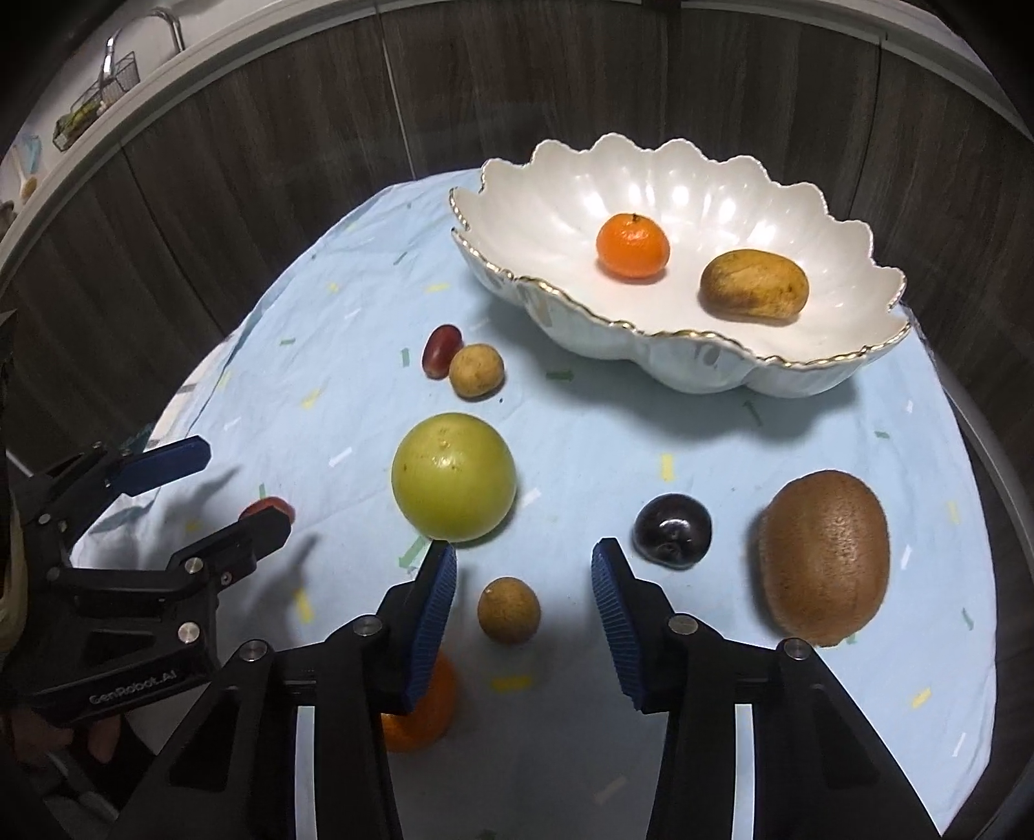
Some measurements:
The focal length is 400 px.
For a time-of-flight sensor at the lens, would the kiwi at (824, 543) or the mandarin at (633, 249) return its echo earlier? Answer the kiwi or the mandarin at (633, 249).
The kiwi.
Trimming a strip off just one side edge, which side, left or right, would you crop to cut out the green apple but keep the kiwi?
Left.
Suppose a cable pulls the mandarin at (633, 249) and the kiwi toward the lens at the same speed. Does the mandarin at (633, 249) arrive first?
No.
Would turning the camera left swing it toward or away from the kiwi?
Away from.
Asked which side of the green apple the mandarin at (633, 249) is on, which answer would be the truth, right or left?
Right.
